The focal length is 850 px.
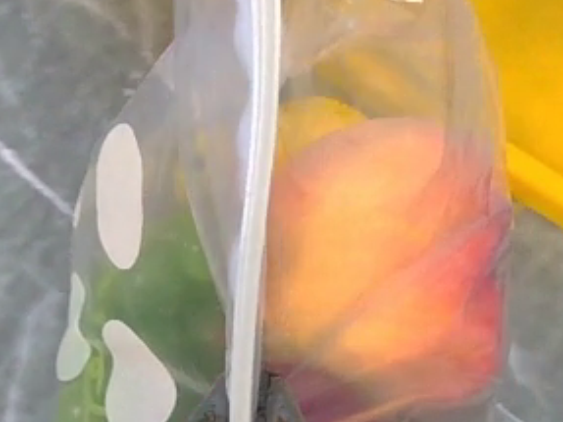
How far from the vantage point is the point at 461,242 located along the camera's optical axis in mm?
186

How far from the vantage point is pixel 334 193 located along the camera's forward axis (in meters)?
0.18

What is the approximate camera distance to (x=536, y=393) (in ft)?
1.39

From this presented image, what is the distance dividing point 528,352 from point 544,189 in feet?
0.30

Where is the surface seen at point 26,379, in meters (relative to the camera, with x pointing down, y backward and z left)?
(0.086, -0.426, 0.129)

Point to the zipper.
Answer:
(254, 108)

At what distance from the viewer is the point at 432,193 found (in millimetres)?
186

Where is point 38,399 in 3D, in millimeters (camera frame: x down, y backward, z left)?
(96, -422, 123)

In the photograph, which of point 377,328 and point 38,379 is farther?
point 38,379

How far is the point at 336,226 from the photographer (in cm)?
17.4

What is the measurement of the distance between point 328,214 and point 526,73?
0.33 meters

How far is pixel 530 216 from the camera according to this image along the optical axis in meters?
0.45

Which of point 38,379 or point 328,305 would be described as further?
point 38,379

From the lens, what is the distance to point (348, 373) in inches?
6.55

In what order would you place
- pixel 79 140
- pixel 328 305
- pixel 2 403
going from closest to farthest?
pixel 328 305 → pixel 2 403 → pixel 79 140

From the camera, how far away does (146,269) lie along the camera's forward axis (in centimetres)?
15.8

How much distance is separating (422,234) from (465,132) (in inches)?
1.16

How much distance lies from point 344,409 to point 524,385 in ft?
0.94
